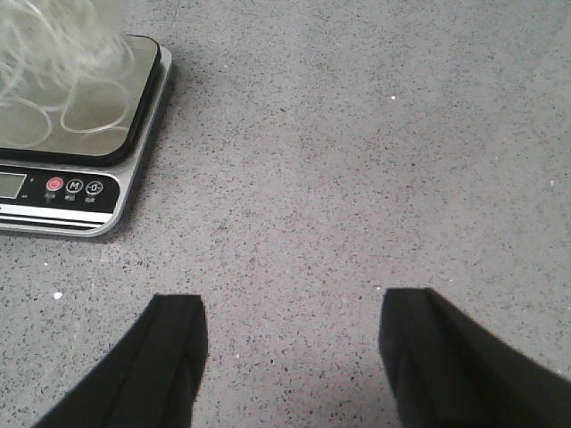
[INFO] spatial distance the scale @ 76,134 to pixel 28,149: 34mm
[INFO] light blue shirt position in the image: no light blue shirt in view
